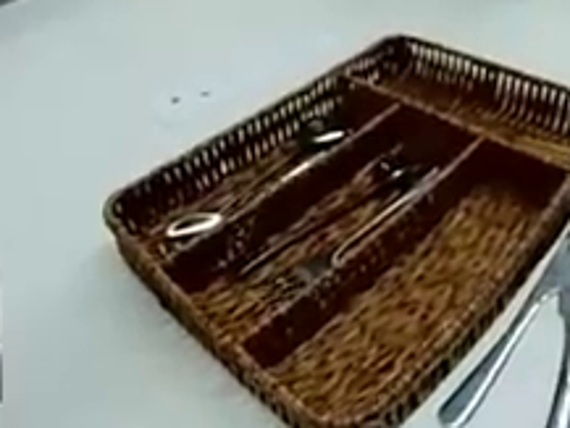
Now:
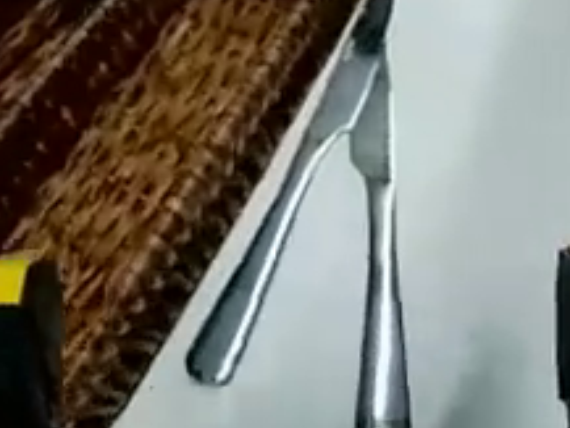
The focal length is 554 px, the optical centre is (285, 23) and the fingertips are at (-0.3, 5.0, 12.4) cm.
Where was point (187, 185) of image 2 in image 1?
[457, 310]
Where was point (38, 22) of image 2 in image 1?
[353, 193]
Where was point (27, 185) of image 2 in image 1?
[347, 295]
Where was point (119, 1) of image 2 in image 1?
[427, 195]
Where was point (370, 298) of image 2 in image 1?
[558, 391]
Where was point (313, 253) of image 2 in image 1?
[528, 360]
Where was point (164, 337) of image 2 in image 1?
[428, 394]
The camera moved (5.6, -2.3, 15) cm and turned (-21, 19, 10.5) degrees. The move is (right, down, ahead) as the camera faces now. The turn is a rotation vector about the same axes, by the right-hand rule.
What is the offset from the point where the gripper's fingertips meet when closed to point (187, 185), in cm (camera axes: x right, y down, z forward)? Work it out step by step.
In image 1: (457, 310)
Lens distortion: too large to triangulate
Depth ≈ 17.4 cm
Right of the camera ≈ -3.2 cm
Down from the camera ≈ 5.3 cm
From the fingertips = (right, down, depth) − fingertips = (-3.2, 5.3, 17.4) − (-0.3, 5.0, 12.4) = (-2.9, 0.3, 5.0) cm
Between the fingers? no
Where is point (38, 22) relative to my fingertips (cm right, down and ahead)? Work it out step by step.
In image 1: (353, 193)
Lens distortion: too large to triangulate
Depth ≈ 29.0 cm
Right of the camera ≈ -14.0 cm
Down from the camera ≈ -0.1 cm
From the fingertips = (right, down, depth) − fingertips = (-14.0, -0.1, 29.0) − (-0.3, 5.0, 12.4) = (-13.7, -5.1, 16.6) cm
Between the fingers? no
